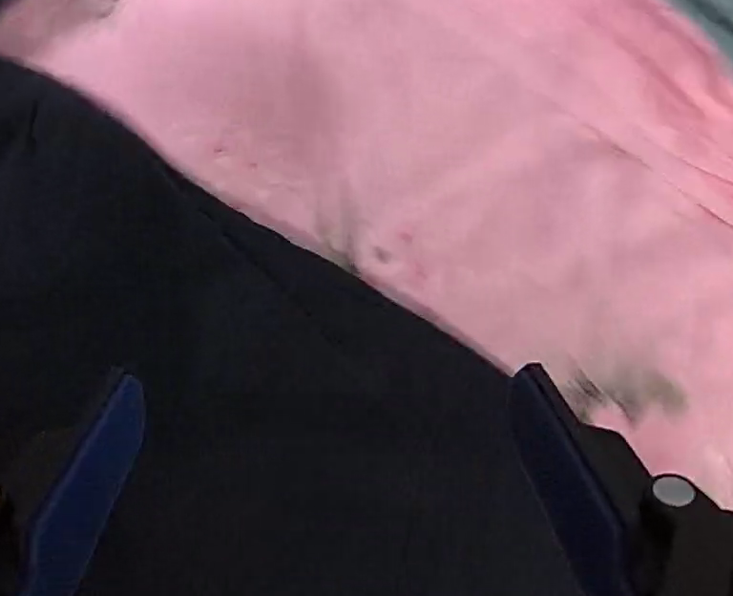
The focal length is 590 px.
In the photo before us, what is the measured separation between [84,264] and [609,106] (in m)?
0.226

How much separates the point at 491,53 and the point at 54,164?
0.190 metres

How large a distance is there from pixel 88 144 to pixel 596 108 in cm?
21.4

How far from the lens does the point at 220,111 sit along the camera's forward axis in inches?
9.07

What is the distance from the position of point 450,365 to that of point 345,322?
0.039 metres

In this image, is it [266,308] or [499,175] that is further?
[499,175]

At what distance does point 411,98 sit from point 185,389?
0.147 metres

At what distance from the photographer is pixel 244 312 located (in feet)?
0.635

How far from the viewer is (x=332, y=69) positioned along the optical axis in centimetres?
23.7

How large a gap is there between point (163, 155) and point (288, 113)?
5.4 centimetres

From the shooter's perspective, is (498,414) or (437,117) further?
(437,117)

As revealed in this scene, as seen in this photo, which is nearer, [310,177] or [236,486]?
[236,486]

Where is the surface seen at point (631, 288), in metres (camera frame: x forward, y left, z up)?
(0.225, -0.109, 0.001)

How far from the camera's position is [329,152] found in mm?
230

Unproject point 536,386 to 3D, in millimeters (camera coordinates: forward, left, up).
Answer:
(105, -31, -17)

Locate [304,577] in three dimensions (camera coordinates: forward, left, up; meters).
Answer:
(0.175, 0.018, -0.091)

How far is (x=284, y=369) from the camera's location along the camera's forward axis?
19.0 cm

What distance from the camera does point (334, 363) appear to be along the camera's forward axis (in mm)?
193

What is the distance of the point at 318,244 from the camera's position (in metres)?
0.222

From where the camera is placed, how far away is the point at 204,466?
180 mm

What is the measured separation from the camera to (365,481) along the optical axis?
0.603ft
